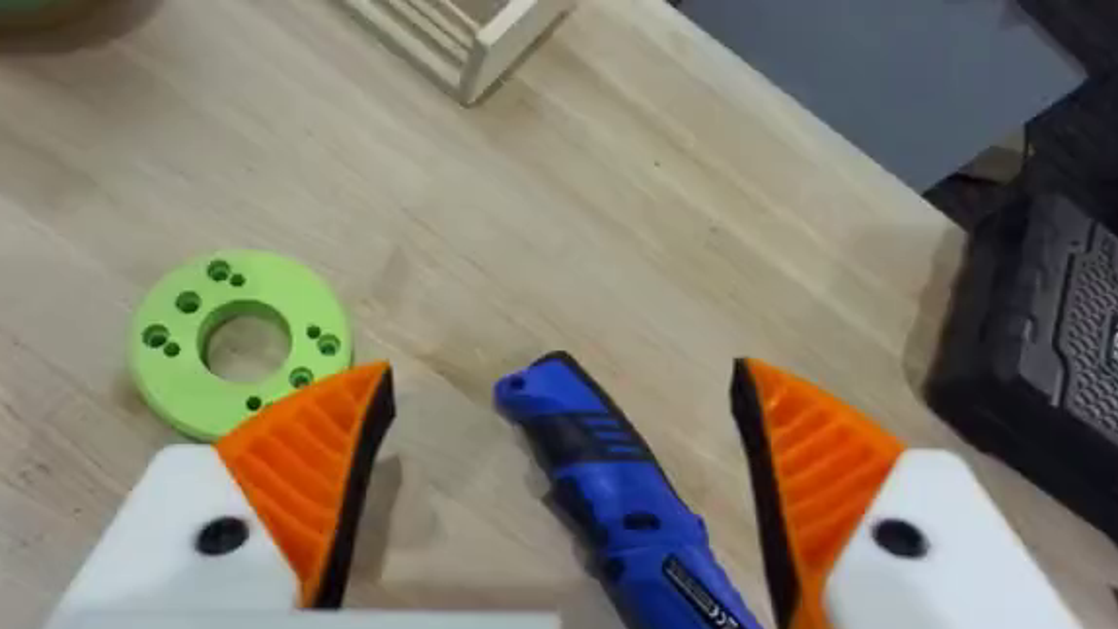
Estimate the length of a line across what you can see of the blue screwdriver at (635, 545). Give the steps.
True size ≈ 5.2 cm
Endpoints: (594, 571), (690, 512)
Apparent size = √((690 − 594)² + (571 − 512)²) = 113 px
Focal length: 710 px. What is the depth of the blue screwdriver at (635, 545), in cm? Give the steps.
Depth = focal length × true size / apparent size = 710 × 5.2 / 113 = 32.7 cm
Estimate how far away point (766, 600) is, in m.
0.369
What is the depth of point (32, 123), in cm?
32.7
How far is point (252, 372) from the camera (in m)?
0.321
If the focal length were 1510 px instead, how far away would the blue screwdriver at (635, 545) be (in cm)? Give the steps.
Depth = focal length × true size / apparent size = 1510 × 5.2 / 113 = 69.5 cm
